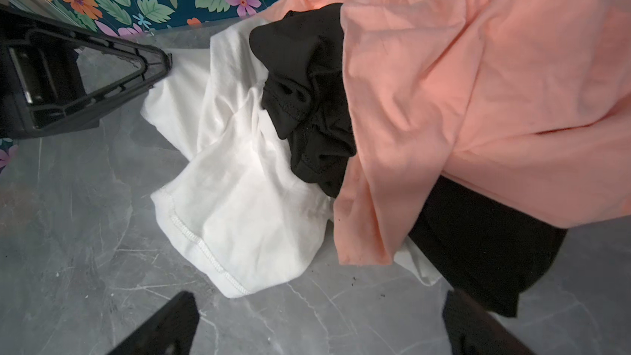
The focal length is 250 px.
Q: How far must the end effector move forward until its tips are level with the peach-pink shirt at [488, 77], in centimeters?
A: 10.6cm
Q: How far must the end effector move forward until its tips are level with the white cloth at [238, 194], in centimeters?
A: 10.6cm
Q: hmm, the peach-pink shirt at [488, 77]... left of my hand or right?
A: right
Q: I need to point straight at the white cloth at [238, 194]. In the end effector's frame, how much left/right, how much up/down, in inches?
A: left: 2.4in, down: 1.1in
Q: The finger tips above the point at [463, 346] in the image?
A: yes
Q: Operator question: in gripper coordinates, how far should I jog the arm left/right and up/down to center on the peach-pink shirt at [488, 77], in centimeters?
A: right: 11.2cm, up: 5.7cm
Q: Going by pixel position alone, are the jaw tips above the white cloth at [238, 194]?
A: no
